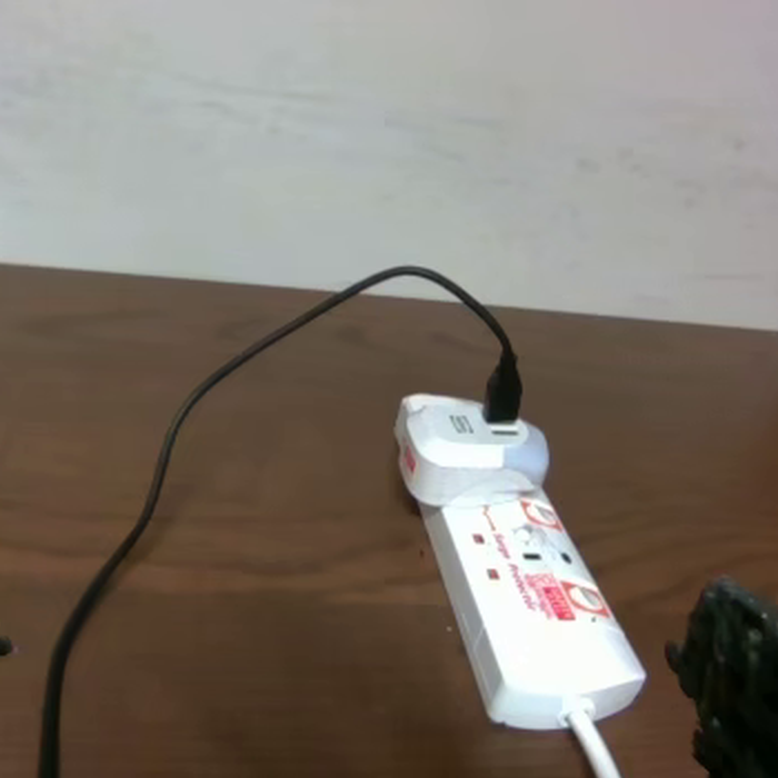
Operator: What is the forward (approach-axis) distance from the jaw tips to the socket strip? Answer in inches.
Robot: approx. 6.9 inches
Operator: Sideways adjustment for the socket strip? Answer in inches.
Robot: 3.8 inches right
